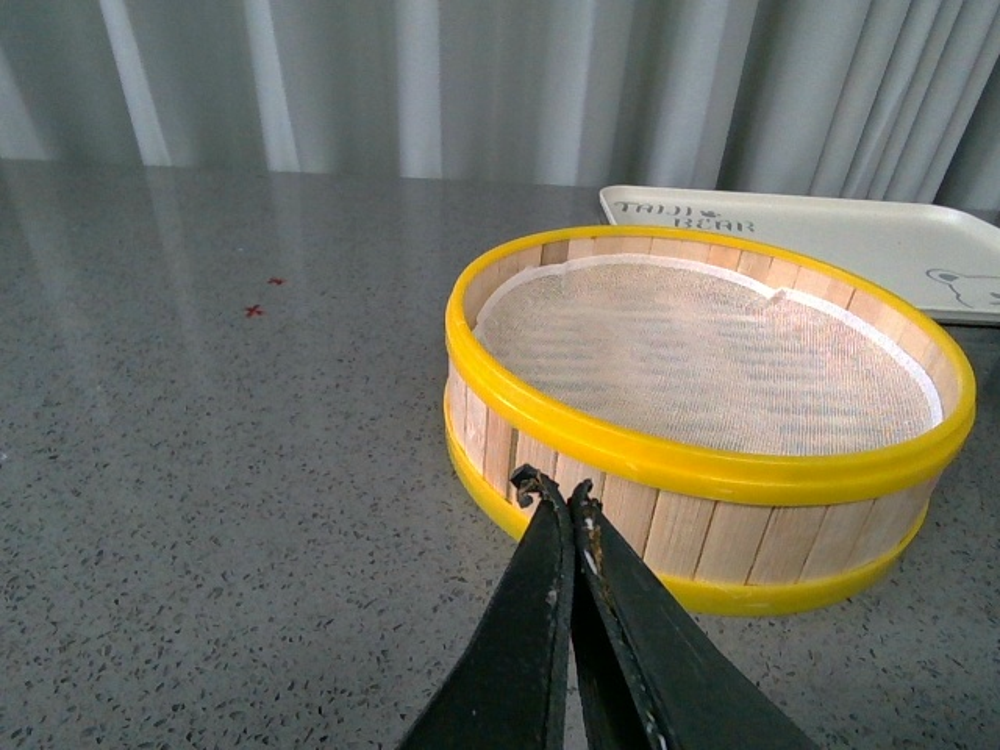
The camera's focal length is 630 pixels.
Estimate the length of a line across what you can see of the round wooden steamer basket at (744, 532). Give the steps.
Actual size ≈ 19.5 cm
Edge pixels: (447, 309), (927, 505)
Size in pixels = √((927 − 447)² + (505 − 309)²) = 518 px
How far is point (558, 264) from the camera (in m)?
0.352
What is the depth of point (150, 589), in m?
0.213
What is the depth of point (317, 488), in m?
0.261
